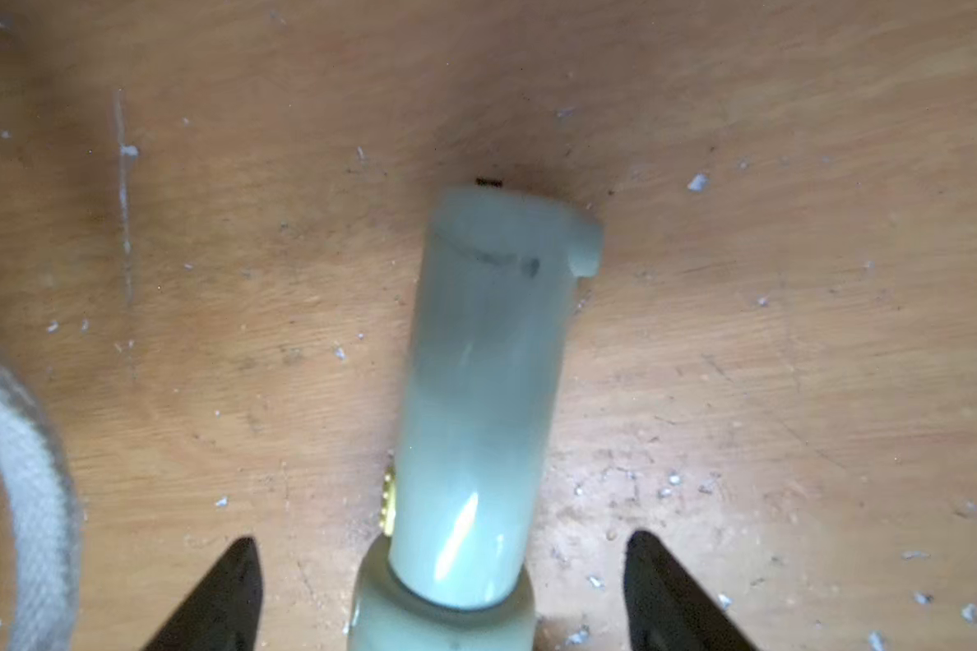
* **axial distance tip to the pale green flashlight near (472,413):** 30 mm
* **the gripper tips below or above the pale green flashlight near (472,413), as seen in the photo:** below
